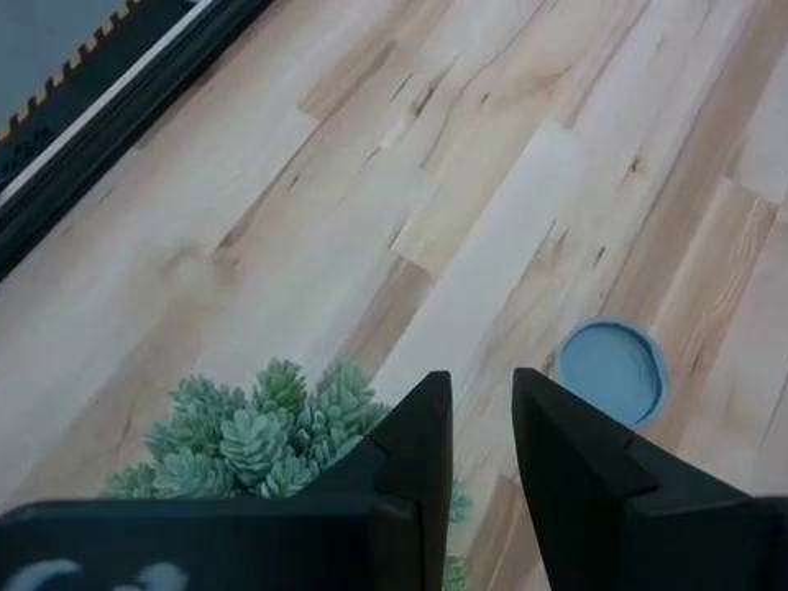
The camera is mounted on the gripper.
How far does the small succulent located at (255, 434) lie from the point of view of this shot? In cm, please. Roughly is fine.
Its depth is about 17cm.
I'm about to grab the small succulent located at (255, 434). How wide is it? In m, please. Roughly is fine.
I'd estimate 0.02m.
